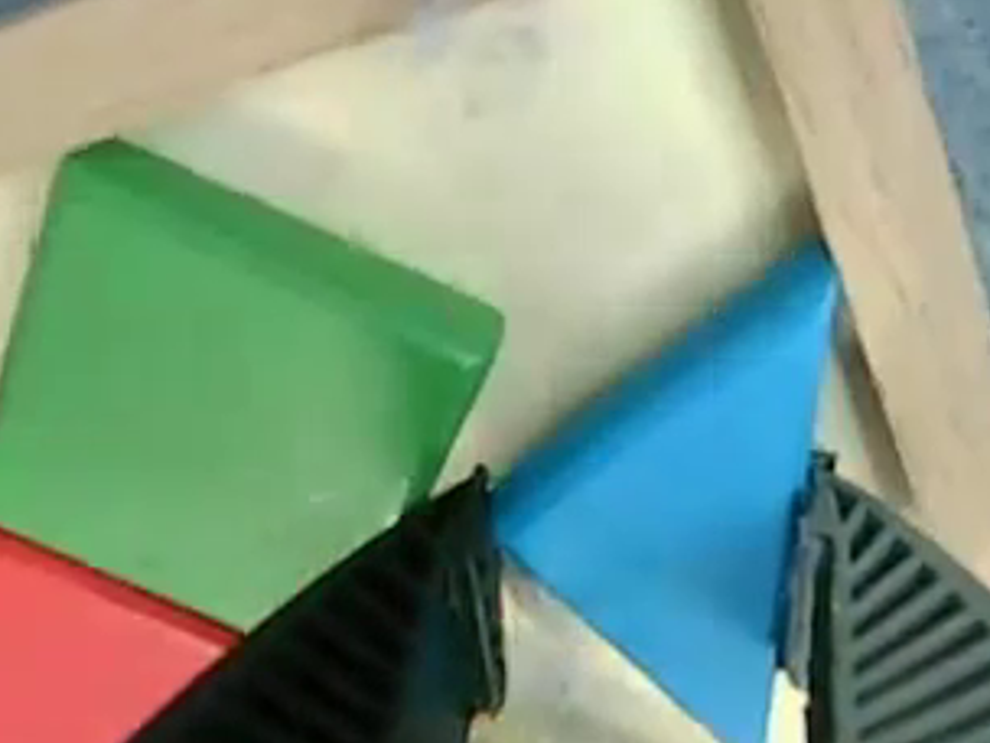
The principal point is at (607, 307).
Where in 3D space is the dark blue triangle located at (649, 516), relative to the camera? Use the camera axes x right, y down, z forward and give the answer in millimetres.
[3, 17, 116]
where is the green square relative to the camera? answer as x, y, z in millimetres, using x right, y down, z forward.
[-30, 7, 118]
